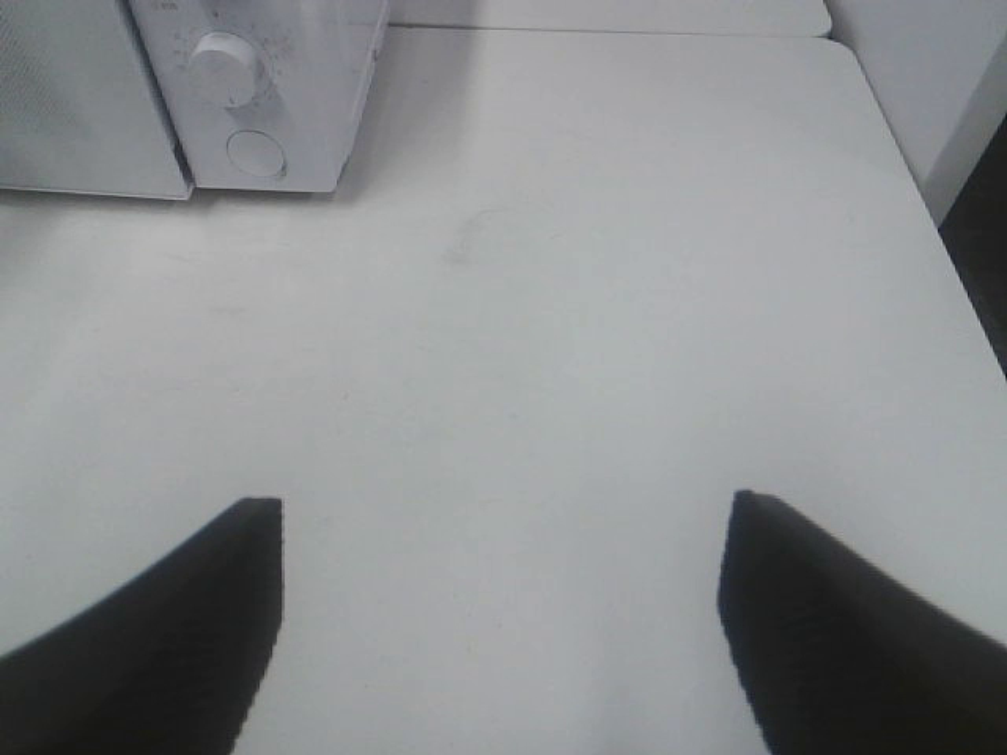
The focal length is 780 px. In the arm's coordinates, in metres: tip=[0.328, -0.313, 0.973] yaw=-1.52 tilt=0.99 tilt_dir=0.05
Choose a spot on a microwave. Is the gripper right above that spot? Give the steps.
Microwave: pixel (298, 79)
Where the gripper would land: below the image
Gap right in the image ≈ -0.110 m
Gap up in the image ≈ 0.346 m
Image right, in the arm's axes = (cos(yaw), sin(yaw)) = (cos(-1.52), sin(-1.52)) = (0.051, -0.999)
Image up, in the arm's axes = (-sin(yaw), cos(yaw)) = (0.999, 0.051)
Move = gap right · image right + gap up · image up = -0.110 · (0.051, -0.999) + 0.346 · (0.999, 0.051) = (0.340, 0.128) m
New position = tip + move = (0.328, -0.313) + (0.340, 0.128) = (0.668, -0.185) m
Distance to move = √(0.340² + 0.128²) = 0.363 m
Lined up (within 0.02 m)? 0.363 ≥ 0.02, so no
